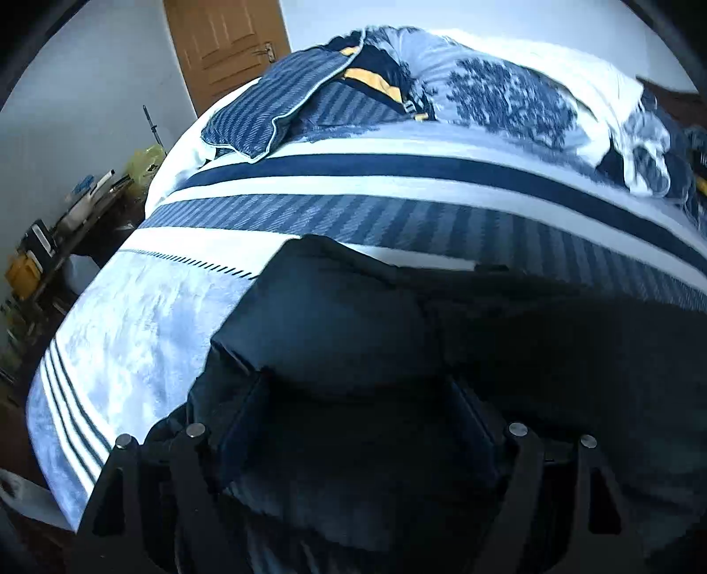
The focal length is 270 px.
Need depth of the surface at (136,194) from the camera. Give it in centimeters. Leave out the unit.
99.6
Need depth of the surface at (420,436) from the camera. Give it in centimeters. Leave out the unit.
9.4
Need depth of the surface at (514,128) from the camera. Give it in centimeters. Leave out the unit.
45.0
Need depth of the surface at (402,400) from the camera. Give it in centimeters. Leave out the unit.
10.7
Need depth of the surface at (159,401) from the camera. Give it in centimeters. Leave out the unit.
18.8
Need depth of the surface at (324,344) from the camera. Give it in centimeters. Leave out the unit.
12.1
